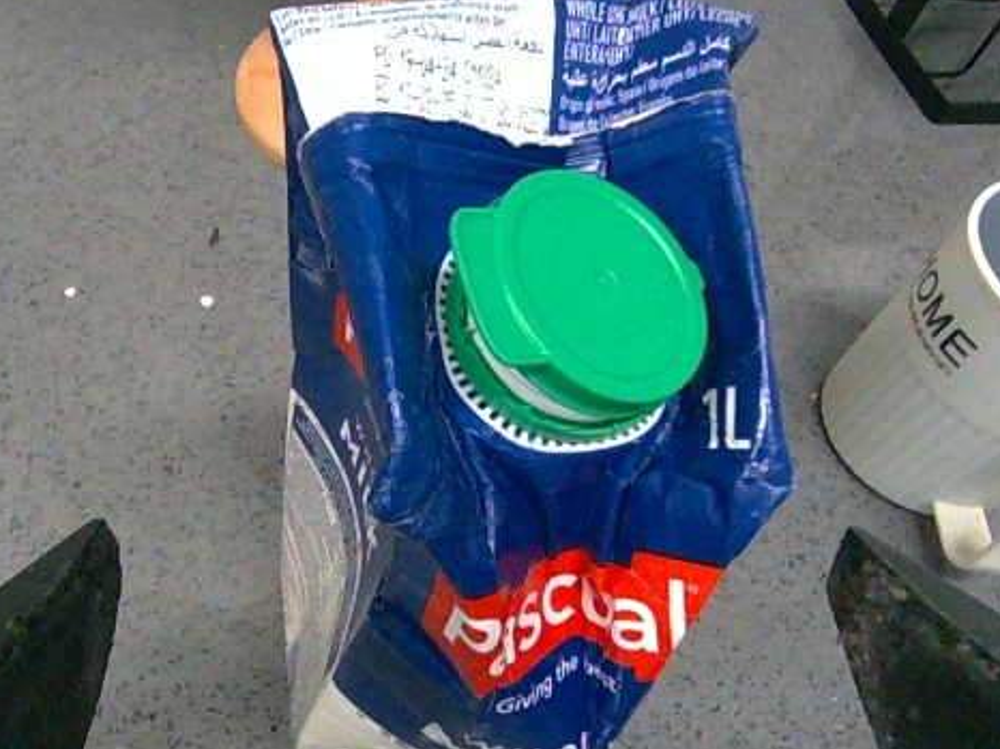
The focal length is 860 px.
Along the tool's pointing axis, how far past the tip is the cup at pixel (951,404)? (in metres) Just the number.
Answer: 0.153
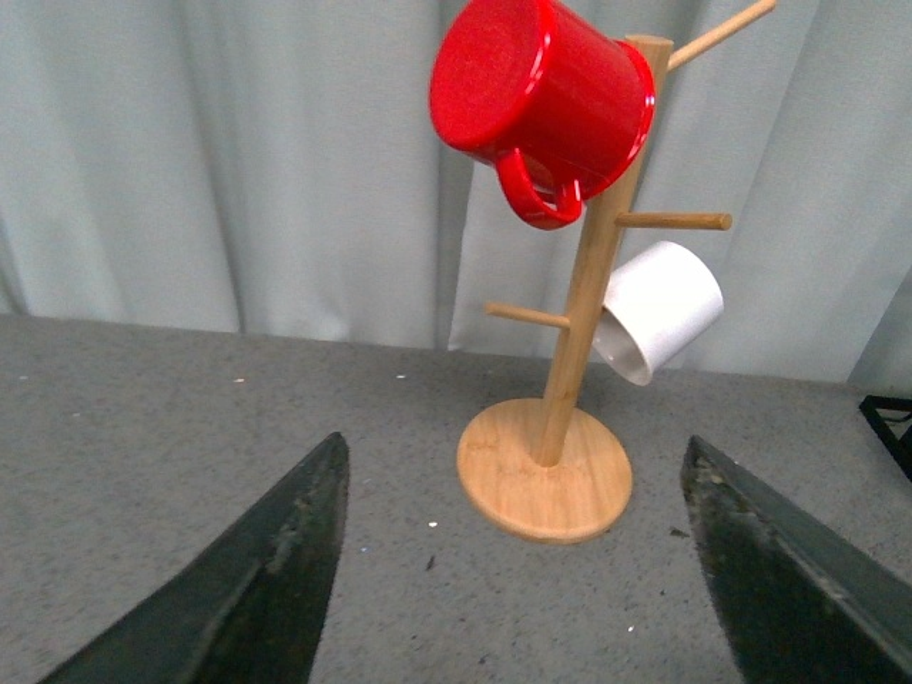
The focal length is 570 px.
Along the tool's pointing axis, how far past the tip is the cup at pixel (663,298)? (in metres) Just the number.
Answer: 0.225
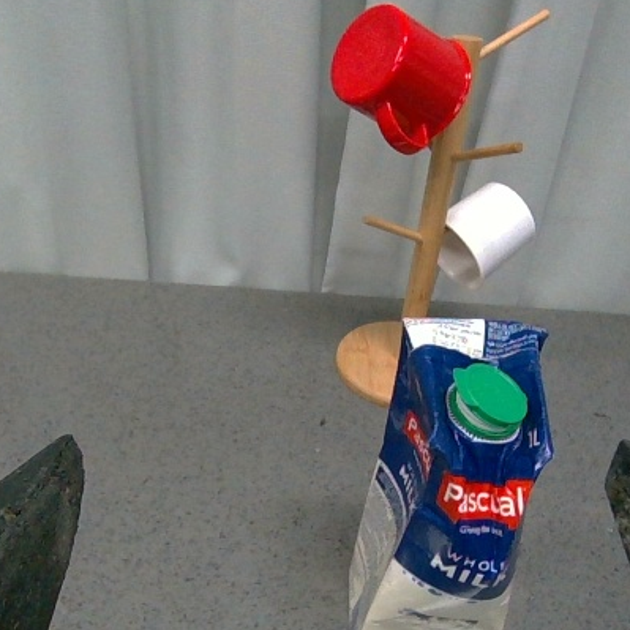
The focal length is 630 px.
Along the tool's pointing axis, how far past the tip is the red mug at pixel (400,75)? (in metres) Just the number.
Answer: 0.346
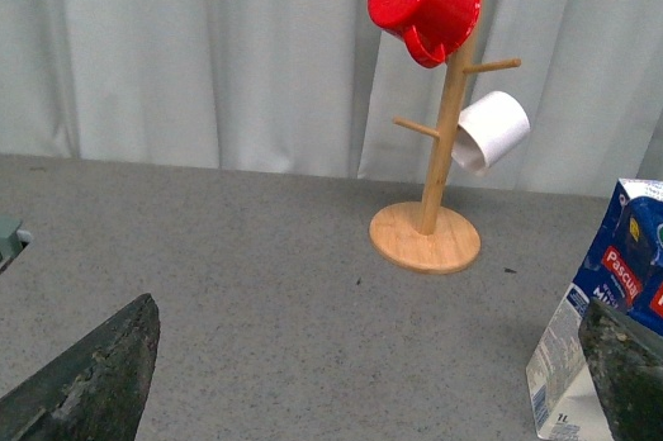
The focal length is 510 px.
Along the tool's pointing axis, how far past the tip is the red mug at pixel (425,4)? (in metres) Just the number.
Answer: 0.348
